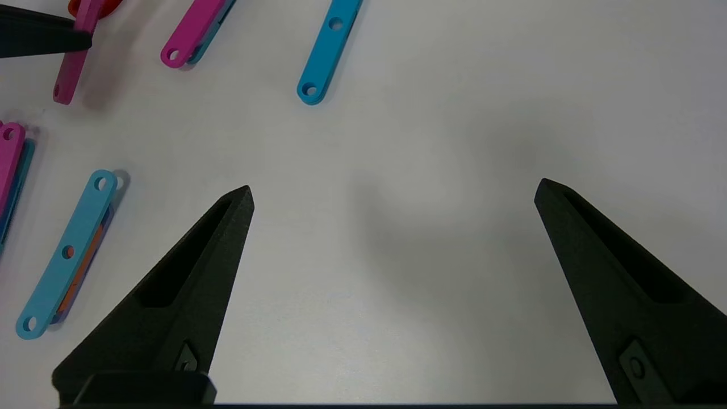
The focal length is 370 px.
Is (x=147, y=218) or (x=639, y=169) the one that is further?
(x=147, y=218)

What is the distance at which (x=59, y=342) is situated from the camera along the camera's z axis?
24.5 cm

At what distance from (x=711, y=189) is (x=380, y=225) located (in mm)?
186

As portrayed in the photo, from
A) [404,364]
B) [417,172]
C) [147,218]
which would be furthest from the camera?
[147,218]

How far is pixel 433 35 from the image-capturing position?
9.68 inches

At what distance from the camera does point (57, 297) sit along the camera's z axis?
0.238 m

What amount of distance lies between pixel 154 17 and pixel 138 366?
30.4cm

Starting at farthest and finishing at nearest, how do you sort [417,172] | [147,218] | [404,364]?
1. [147,218]
2. [417,172]
3. [404,364]

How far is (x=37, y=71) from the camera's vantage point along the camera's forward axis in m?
0.291

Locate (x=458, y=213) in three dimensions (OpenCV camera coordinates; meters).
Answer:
(0.055, 0.002, 0.222)

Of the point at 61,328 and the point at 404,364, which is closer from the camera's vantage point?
the point at 404,364

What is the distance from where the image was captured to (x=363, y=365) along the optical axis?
213mm

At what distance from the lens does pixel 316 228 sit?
233 millimetres

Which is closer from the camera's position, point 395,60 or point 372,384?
point 372,384

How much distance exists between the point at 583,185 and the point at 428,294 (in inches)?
4.35

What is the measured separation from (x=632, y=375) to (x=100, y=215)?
0.290 metres

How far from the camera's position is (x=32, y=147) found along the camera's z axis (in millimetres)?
277

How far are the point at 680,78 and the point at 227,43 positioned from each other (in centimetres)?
29.5

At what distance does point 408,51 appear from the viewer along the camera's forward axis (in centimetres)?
24.6

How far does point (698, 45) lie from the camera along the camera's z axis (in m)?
0.219

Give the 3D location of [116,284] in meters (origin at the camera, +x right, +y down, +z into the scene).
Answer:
(-0.168, 0.050, 0.246)

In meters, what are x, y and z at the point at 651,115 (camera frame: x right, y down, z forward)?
(0.168, -0.055, 0.216)

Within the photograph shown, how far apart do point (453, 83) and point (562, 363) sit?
0.577 feet
